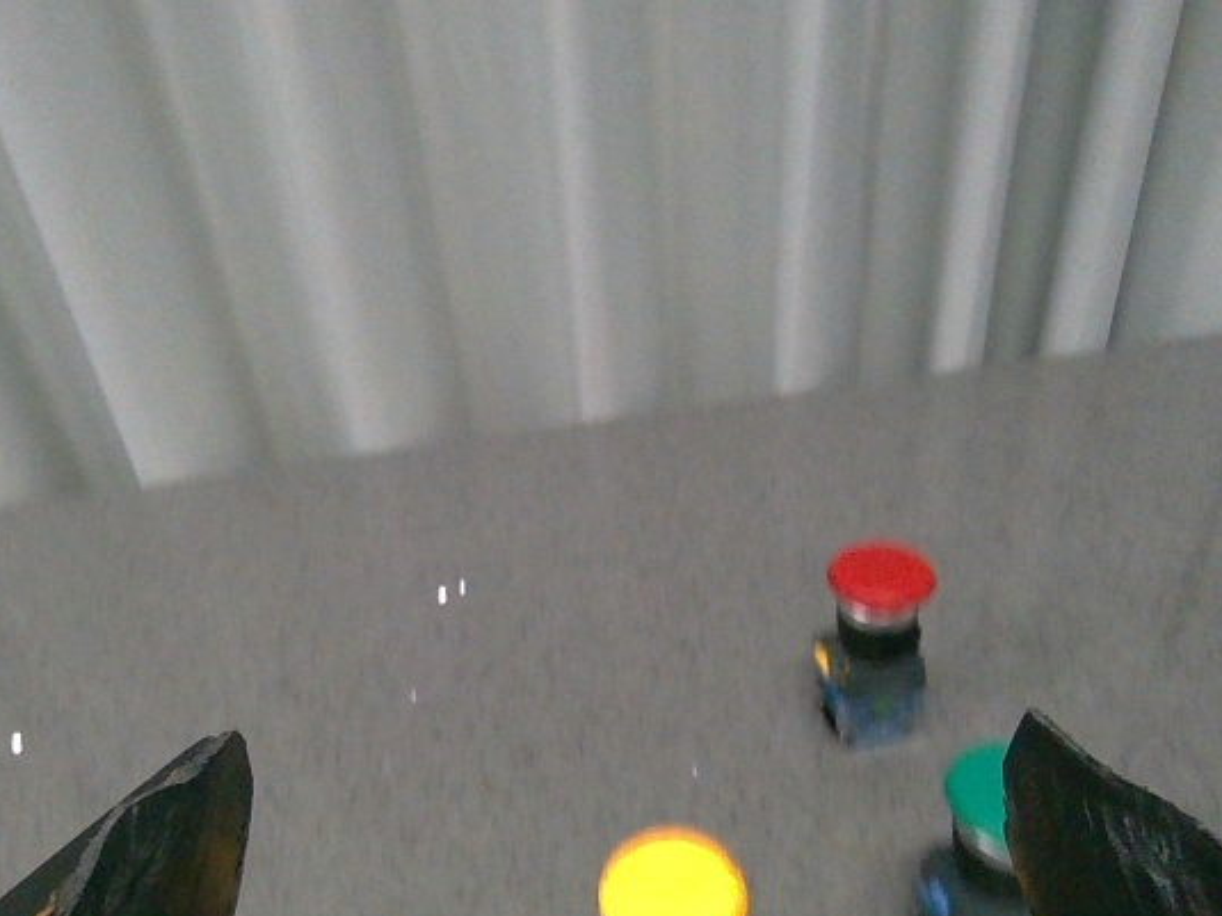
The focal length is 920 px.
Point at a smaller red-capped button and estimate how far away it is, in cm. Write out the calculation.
Position in the image: (880, 576)
Edges: (830, 580), (935, 580)
Apparent size = 935 - 830 = 105 px
Real size ~ 3.6 cm
Distance from the camera = focal length * real size / apparent size = 920 * 3.6 / 105 = 31.5 cm
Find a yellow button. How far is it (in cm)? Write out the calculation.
Position in the image: (672, 889)
Edges: (599, 903), (748, 903)
Apparent size = 748 - 599 = 149 px
Real size ~ 3.8 cm
Distance from the camera = focal length * real size / apparent size = 920 * 3.8 / 149 = 23.5 cm
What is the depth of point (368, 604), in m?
0.481
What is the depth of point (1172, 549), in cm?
43.4
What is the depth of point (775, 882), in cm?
31.5
